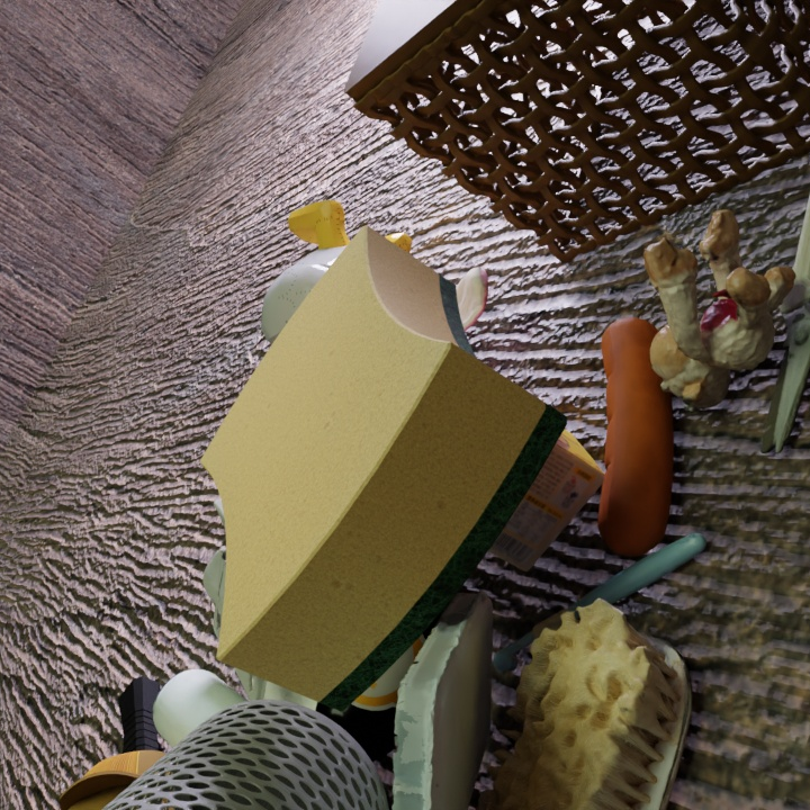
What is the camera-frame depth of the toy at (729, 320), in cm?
57.4
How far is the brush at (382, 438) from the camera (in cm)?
59.4
